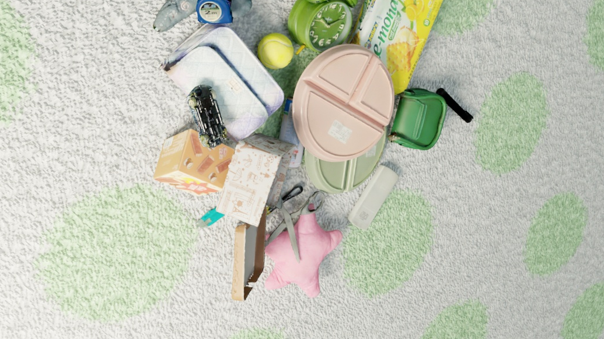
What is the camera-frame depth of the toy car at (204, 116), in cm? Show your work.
Edge pixels: (196, 85), (216, 146)
Physical span across the line of sight ~ 10.5 cm
Span in pixels = sqrt((216 - 196)**2 + (146 - 85)**2) = 64 px
Focal length ~ 540 px
Distance from the camera = focal length * physical span / span in pixels = 540 * 10.5 / 64 = 88.6 cm
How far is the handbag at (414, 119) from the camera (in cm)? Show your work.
Edge pixels: (426, 89), (410, 148)
Physical span across the line of sight ~ 13.2 cm
Span in pixels = sqrt((426 - 410)**2 + (148 - 89)**2) = 61 px
Distance from the camera = focal length * physical span / span in pixels = 540 * 13.2 / 61 = 116.9 cm
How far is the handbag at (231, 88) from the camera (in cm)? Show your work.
Edge pixels: (185, 40), (266, 120)
Physical span across the line of sight ~ 19.7 cm
Span in pixels = sqrt((266 - 185)**2 + (120 - 40)**2) = 114 px
Distance from the camera = focal length * physical span / span in pixels = 540 * 19.7 / 114 = 93.3 cm
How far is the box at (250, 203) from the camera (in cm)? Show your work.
Edge pixels: (273, 138), (232, 299)
Physical span across the line of sight ~ 29.3 cm
Span in pixels = sqrt((273 - 232)**2 + (299 - 138)**2) = 166 px
Distance from the camera = focal length * physical span / span in pixels = 540 * 29.3 / 166 = 95.3 cm
